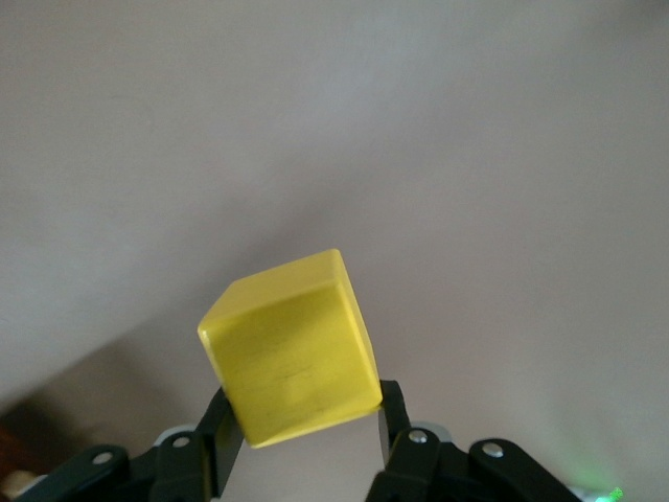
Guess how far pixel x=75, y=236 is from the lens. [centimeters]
About 50.4 cm.
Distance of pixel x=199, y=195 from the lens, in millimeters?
That's 494 mm.
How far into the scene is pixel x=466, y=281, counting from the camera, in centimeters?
Its depth is about 53.3 cm.
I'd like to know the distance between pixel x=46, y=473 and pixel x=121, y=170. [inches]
Roughly 17.4 in.
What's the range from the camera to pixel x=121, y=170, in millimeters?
Around 483 mm.
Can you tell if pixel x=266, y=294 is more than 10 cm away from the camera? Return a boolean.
true
